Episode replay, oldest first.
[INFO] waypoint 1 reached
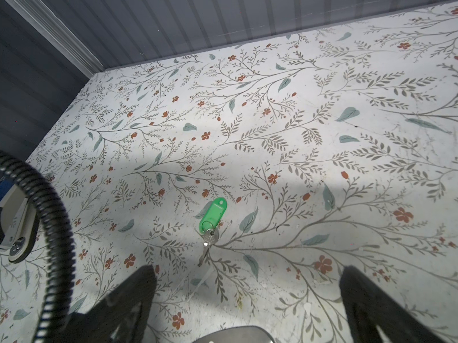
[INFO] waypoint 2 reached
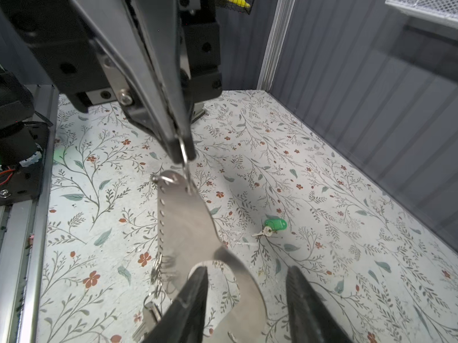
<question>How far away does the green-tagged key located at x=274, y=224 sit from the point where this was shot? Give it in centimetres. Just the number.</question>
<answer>38</answer>
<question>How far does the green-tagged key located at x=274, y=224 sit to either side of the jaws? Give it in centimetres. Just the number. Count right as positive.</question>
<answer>+6</answer>
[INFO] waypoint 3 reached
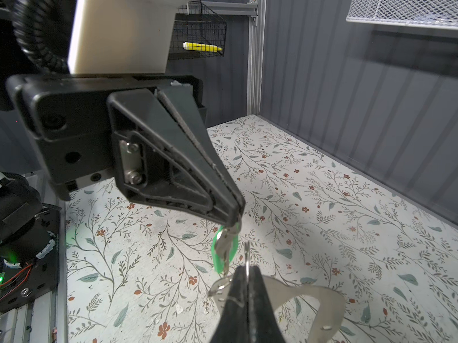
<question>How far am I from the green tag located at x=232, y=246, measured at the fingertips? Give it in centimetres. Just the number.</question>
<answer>2</answer>
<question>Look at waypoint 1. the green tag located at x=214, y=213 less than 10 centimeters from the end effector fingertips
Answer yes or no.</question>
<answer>No</answer>
